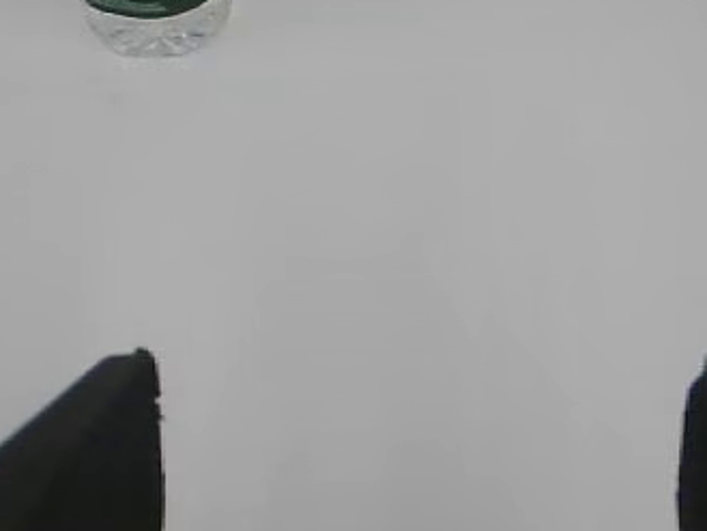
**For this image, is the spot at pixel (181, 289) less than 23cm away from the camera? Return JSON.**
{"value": false}

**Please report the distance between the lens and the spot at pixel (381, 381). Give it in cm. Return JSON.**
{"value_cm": 36.9}

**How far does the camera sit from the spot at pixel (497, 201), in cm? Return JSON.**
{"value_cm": 41.2}

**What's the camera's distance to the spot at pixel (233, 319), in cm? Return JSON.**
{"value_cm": 38.1}

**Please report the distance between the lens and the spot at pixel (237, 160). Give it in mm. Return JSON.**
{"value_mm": 421}

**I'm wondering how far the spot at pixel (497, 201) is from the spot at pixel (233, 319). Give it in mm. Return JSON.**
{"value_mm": 113}

